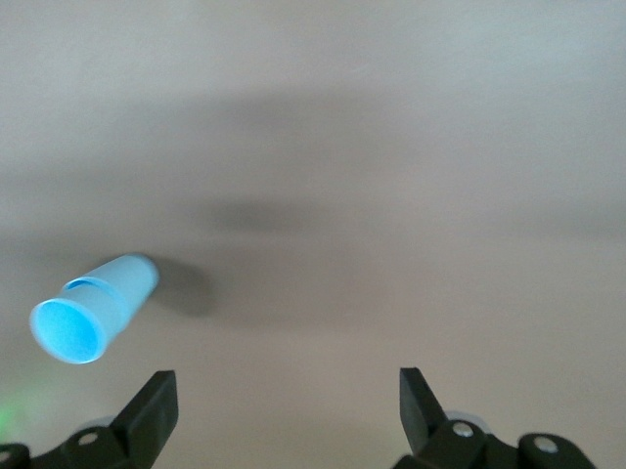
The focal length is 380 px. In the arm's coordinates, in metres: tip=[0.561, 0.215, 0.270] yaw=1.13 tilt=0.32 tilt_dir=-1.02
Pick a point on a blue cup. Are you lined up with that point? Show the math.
Blue cup: at (74, 324)
Where the gripper would land: (347, 198)
Offset right in the image ≈ -0.265 m
Offset up in the image ≈ -0.108 m
Image right, in the arm's axes = (cos(yaw), sin(yaw)) = (cos(1.13), sin(1.13)) = (0.427, 0.904)
Image up, in the arm's axes = (-sin(yaw), cos(yaw)) = (-0.904, 0.427)
Move = offset right × image right + offset up × image up = -0.265 × (0.427, 0.904) + (-0.108) × (-0.904, 0.427) = (-0.016, -0.286) m
Goal = tip + move = (0.561, 0.215) + (-0.016, -0.286) = (0.545, -0.071) m
Length of the move = √((-0.016)² + (-0.286)²) = 0.286 m
Lined up (within 0.02 m)? 0.286 ≥ 0.02, so no
